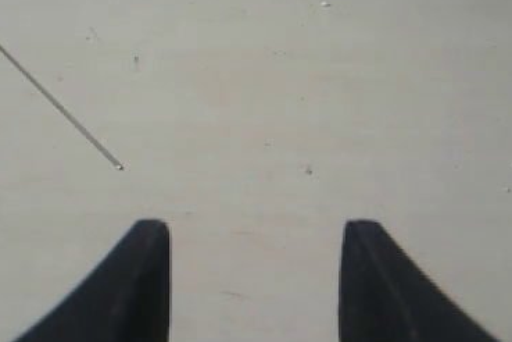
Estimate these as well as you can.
- Does the skewer at <36, 82> lie left or right of the jaws?
- left
- how far do I still have to push forward to be even with the skewer at <36, 82>
In inches, please.
- 14.4 inches
